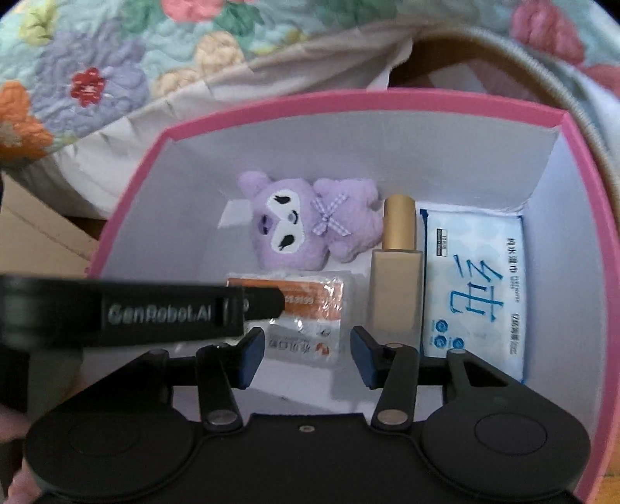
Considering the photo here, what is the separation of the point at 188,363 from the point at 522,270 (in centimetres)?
19.7

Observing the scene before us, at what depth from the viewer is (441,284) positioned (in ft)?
0.55

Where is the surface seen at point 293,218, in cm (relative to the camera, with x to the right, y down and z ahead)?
(-0.8, -3.5, 19.8)

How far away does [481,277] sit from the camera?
162 mm

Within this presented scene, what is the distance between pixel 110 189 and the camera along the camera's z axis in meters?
0.29

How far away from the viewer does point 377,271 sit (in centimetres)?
17.4

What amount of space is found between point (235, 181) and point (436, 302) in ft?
0.62

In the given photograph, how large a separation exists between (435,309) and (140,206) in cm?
21.3

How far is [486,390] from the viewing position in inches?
2.39

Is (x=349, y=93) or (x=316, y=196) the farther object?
(x=316, y=196)

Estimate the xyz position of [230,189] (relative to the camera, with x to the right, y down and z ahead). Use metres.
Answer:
(-0.070, -0.075, 0.255)

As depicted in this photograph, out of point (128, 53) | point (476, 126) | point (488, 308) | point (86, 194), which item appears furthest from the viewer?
point (86, 194)

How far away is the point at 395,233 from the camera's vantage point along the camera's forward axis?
7.20 inches

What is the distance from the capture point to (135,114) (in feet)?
0.75

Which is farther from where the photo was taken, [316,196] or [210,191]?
[210,191]

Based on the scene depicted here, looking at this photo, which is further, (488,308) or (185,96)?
(185,96)

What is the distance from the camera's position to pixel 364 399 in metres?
0.17

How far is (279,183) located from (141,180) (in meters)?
0.11

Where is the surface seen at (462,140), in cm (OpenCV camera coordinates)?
(9.1, -7.5, 13.8)

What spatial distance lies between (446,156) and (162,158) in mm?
204

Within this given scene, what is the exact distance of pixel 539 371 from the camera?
0.12 m

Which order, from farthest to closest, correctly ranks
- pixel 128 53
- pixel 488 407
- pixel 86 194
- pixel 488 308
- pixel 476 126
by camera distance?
pixel 86 194 → pixel 128 53 → pixel 488 308 → pixel 476 126 → pixel 488 407

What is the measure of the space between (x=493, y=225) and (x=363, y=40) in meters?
0.16
